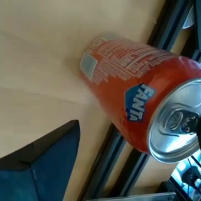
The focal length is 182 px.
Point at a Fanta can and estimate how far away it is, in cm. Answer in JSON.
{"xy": [148, 109], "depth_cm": 9.2}
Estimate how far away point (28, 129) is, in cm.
18.9
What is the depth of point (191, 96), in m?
0.097
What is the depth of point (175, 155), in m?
0.109
